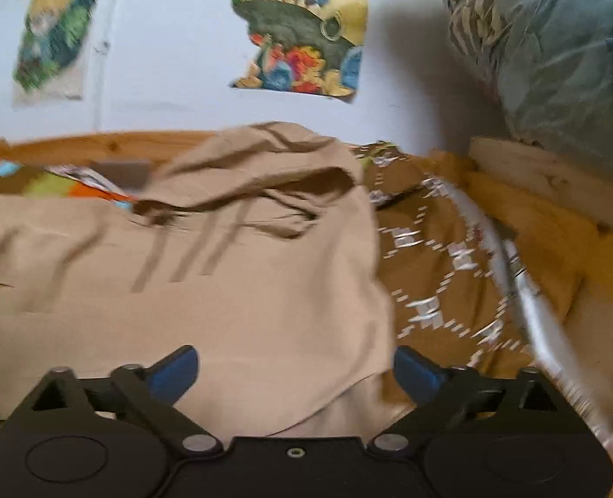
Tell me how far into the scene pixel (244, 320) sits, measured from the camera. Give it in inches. That's 12.7 in.
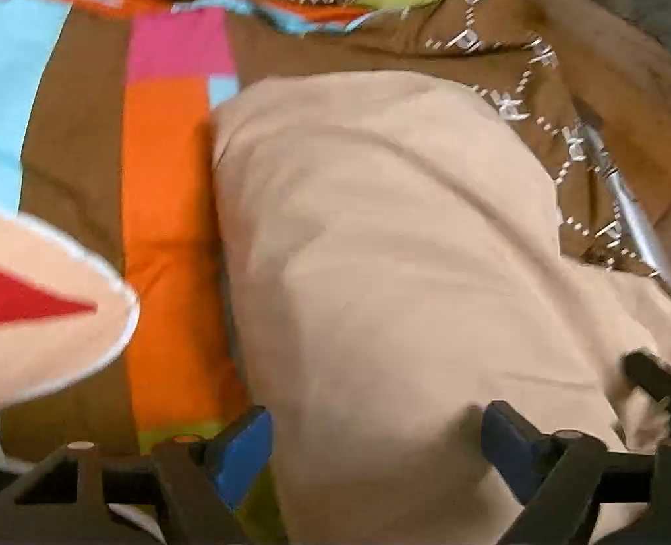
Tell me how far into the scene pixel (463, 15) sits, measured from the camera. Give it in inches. That's 16.7 in.
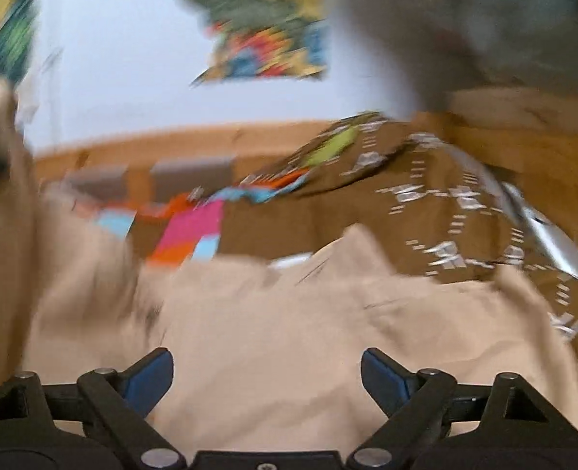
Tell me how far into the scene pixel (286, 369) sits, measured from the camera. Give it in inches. That's 10.0 in.
